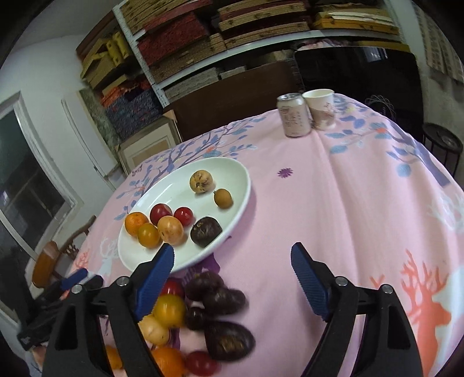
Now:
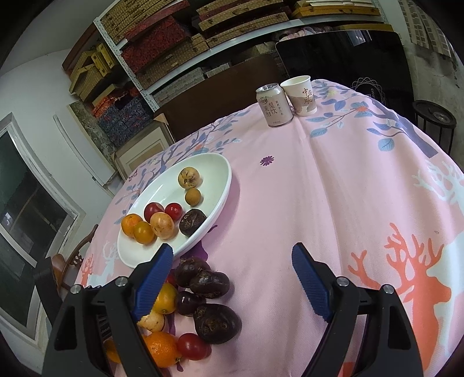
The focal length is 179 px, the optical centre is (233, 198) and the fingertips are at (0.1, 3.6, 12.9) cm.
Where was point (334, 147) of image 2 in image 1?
[354, 167]
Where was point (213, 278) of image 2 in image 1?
[230, 296]
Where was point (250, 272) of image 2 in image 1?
[266, 290]
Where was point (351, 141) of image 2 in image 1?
[371, 163]
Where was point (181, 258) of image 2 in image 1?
[190, 269]
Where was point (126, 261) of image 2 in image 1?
[126, 263]
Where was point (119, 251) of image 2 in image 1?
[120, 251]
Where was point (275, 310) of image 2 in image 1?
[291, 329]
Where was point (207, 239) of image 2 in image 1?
[220, 251]
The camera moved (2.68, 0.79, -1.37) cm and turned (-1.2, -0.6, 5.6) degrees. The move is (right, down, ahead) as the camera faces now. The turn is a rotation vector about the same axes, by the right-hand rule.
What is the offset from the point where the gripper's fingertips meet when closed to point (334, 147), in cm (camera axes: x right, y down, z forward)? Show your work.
Match in image 1: (354, 167)
Lens distortion: too large to triangulate
Depth ≈ 23.6 cm
Right of the camera ≈ 15.6 cm
Down from the camera ≈ -7.8 cm
From the fingertips = (right, down, depth) - fingertips = (15.6, -7.8, 23.6) - (0.1, 3.6, 12.9) = (15.5, -11.4, 10.7) cm
Between the fingers? no
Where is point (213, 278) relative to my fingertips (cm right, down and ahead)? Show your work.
Match in image 1: (230, 296)
Lens distortion: too large to triangulate
Depth ≈ 16.1 cm
Right of the camera ≈ -2.0 cm
Down from the camera ≈ 7.8 cm
From the fingertips = (right, down, depth) - fingertips = (-2.0, 7.8, 16.1) - (0.1, 3.6, 12.9) = (-2.1, 4.2, 3.2) cm
Between the fingers? no
